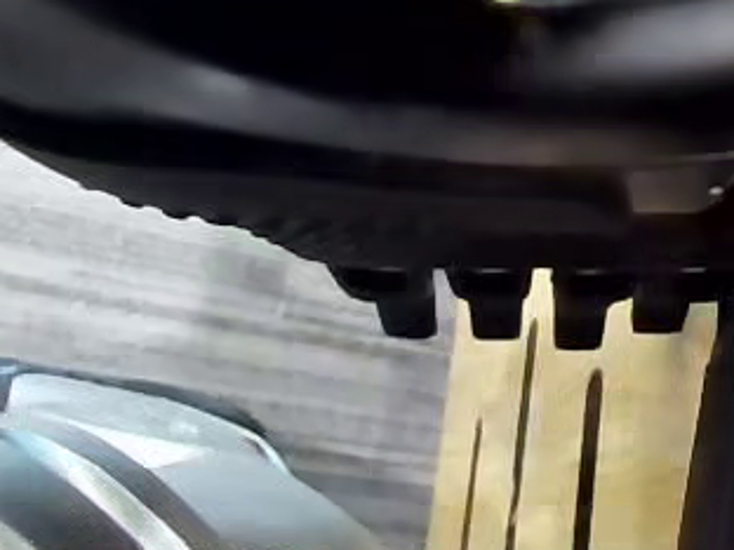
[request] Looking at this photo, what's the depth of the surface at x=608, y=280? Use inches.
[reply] 3.3 inches.
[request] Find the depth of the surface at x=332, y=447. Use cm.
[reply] 81.4 centimeters.
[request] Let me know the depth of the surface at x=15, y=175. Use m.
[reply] 0.827 meters.
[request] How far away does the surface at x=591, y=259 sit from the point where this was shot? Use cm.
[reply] 7.0 centimeters.
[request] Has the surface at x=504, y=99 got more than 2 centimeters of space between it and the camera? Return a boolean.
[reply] True
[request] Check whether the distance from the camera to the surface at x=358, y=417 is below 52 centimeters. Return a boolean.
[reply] False
